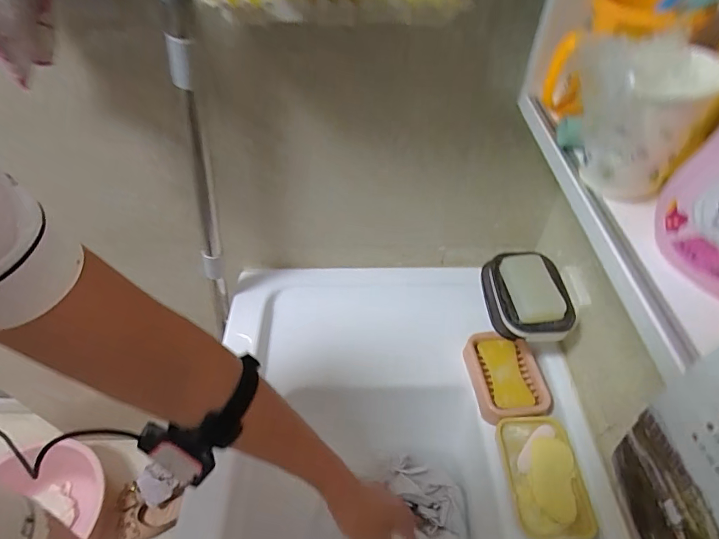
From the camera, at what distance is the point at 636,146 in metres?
0.263

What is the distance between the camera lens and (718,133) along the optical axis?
0.223 metres

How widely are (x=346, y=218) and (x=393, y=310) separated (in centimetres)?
16.9

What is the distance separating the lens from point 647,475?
194 millimetres

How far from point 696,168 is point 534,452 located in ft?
1.256

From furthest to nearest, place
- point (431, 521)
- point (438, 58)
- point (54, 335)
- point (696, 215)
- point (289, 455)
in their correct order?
1. point (431, 521)
2. point (438, 58)
3. point (289, 455)
4. point (54, 335)
5. point (696, 215)

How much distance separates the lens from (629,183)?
290mm

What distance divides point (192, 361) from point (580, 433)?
0.474 m

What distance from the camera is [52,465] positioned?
43.43 inches

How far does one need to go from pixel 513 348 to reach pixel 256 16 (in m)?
0.504

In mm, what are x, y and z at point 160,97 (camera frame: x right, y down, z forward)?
(-229, -198, 477)

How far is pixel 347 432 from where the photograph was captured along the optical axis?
0.594 metres

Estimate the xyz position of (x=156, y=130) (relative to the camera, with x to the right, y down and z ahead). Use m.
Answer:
(-0.248, -0.170, 0.506)

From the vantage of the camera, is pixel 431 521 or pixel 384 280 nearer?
pixel 431 521

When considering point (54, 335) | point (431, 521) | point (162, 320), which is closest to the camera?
point (54, 335)

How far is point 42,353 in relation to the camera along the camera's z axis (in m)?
0.281

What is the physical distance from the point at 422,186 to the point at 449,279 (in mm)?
185

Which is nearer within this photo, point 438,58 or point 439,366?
point 438,58

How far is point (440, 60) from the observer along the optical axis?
1.486 ft

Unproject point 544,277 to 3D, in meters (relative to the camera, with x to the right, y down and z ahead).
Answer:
(0.233, 0.010, 0.521)

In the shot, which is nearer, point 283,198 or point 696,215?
point 696,215

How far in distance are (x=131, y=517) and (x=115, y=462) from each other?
0.183 m

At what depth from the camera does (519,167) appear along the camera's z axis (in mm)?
570
